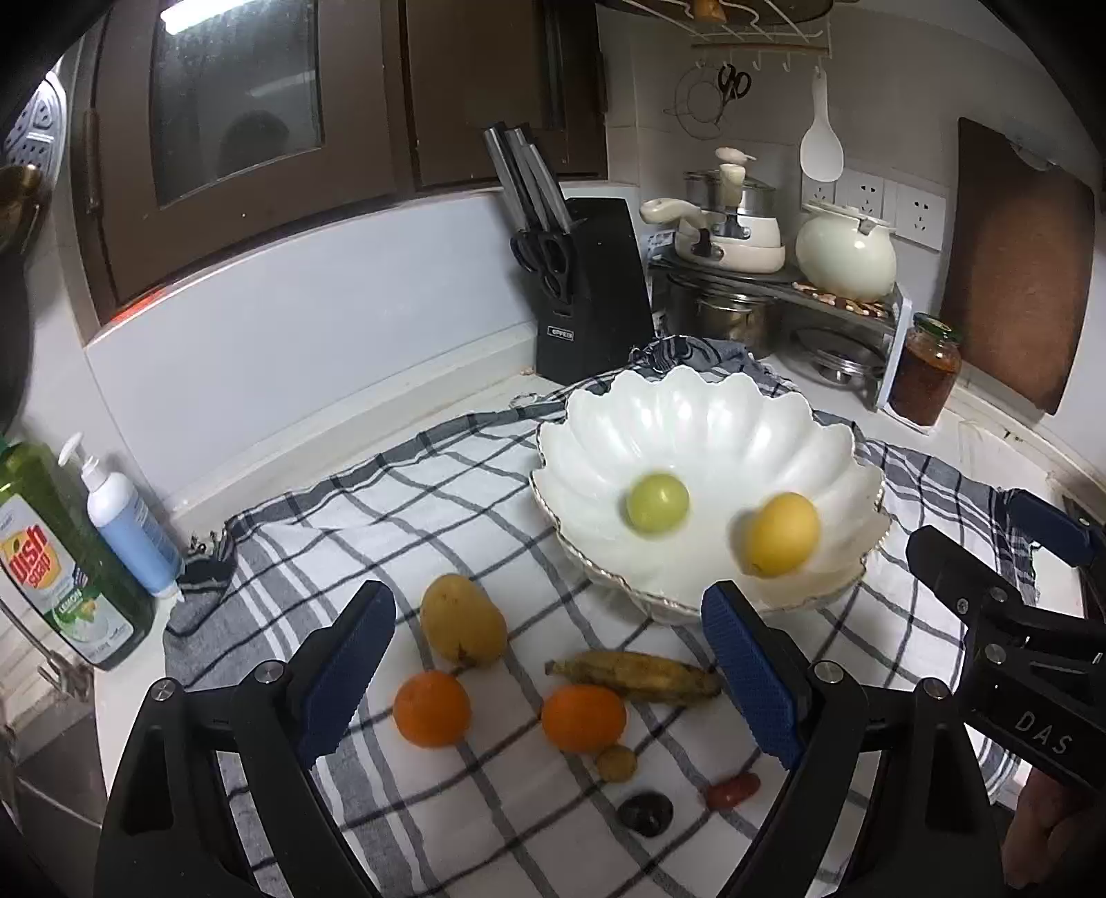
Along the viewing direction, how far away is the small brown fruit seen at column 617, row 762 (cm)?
Somewhere near 18.5 cm.

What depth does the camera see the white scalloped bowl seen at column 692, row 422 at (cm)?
Roughly 40.6 cm from the viewpoint.

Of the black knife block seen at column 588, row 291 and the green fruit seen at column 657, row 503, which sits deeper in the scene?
My answer is the black knife block.

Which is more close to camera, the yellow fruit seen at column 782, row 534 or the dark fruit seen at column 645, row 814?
The closer one is the dark fruit.

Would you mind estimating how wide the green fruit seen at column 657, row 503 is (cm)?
That'd be about 5.3 cm.

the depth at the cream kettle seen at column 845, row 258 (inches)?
Depth: 16.1 in.

